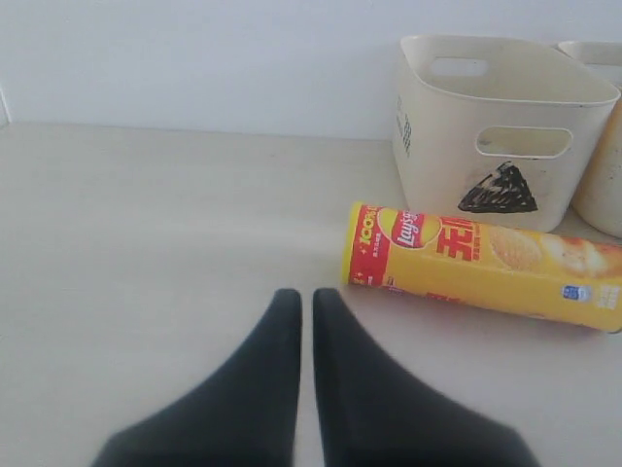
What's the z-distance of the point at (x=190, y=133) from the camera (mm)? Just the number. -> 665
farther from camera: the point at (x=39, y=341) or the point at (x=69, y=210)? -> point at (x=69, y=210)
Tell me if the point at (x=78, y=414) is farther away than the point at (x=101, y=119). Reply YES or NO. -> NO
Please determine how far apart the point at (x=500, y=208) and the point at (x=39, y=341) are. In mm, please. Just the number. -> 386
I want to know how far the point at (x=500, y=208) is from the camera. In mm, please. Just the number. -> 435
How far does the point at (x=142, y=57) lie from the point of view of this shot (mm)? Just the number. -> 627
